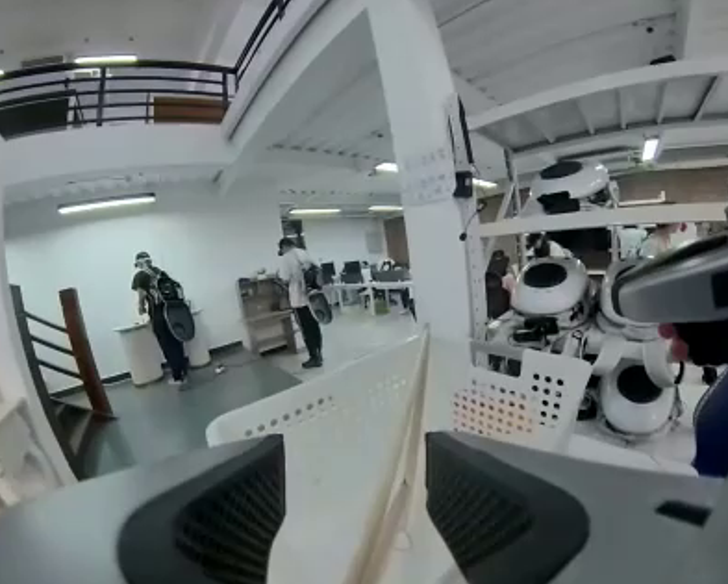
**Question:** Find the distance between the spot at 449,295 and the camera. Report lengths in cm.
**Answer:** The spot at 449,295 sits about 114.2cm away.

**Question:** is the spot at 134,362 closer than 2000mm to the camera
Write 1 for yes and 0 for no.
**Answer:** 0

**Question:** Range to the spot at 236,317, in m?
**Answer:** That's 4.169m.

